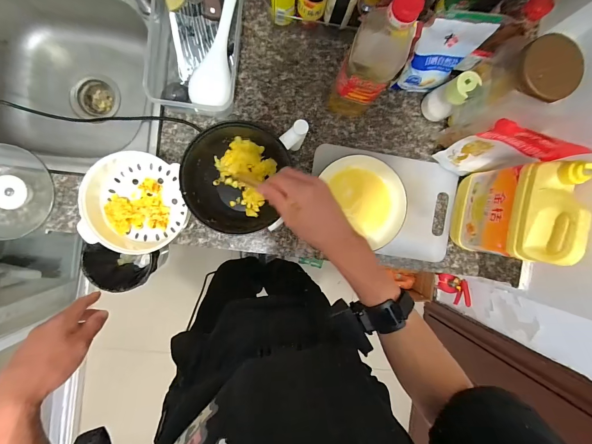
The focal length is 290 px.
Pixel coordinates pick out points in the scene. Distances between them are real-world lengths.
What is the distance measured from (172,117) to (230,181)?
0.581ft

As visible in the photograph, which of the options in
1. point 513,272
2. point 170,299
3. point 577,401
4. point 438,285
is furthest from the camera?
point 170,299

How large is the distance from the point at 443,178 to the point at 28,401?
0.683 meters

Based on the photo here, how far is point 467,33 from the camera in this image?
46.4 centimetres

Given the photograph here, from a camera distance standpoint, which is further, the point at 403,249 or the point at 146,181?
the point at 403,249

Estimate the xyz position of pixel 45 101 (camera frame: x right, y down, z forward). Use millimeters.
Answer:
(-564, -271, 647)

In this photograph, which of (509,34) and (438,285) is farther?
(438,285)

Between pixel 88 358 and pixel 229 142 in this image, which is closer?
pixel 229 142

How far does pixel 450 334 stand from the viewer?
1.249 m

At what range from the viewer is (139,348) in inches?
55.21

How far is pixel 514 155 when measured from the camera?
1.625 ft

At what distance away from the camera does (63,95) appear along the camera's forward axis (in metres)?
0.650

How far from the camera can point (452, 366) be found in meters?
0.318

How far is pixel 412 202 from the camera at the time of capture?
58.8 centimetres

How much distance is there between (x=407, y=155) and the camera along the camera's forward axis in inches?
22.79

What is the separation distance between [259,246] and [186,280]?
1031 mm

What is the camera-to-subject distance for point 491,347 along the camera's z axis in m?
1.026

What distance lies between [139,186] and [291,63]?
1.223 feet

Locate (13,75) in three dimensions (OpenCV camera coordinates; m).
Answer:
(-0.599, -0.310, 0.610)

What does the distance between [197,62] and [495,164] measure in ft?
1.880

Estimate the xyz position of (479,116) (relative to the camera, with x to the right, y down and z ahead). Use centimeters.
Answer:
(31.1, -17.9, 48.7)

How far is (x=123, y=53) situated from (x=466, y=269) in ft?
2.824

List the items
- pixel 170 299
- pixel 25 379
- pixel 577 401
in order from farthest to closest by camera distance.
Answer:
pixel 170 299, pixel 577 401, pixel 25 379
